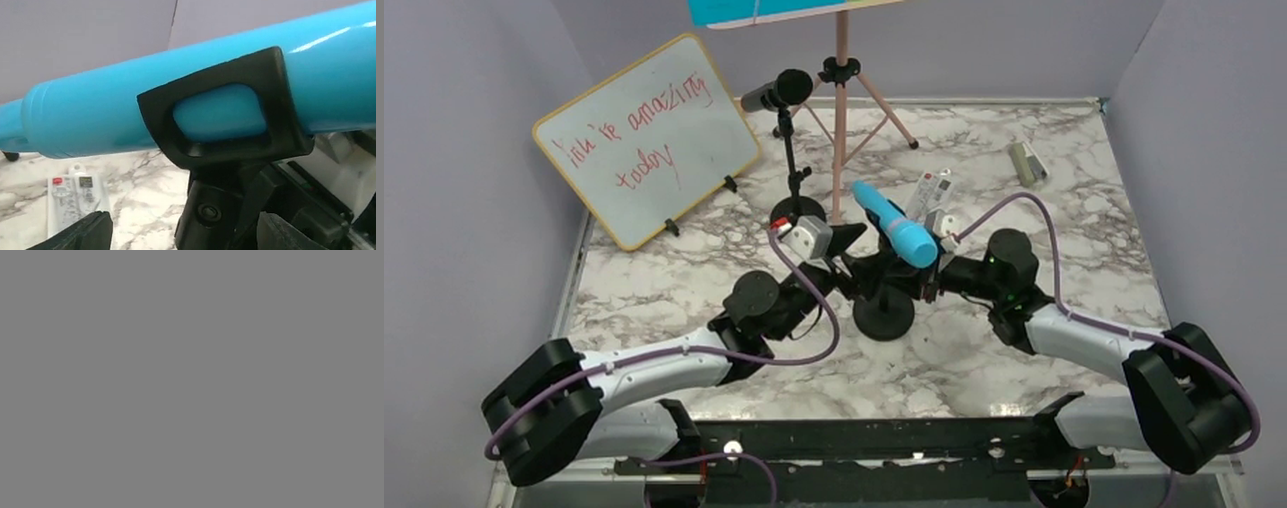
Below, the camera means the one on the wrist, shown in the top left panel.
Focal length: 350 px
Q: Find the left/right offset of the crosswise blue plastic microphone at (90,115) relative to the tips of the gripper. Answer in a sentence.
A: That's 3.2 centimetres to the left.
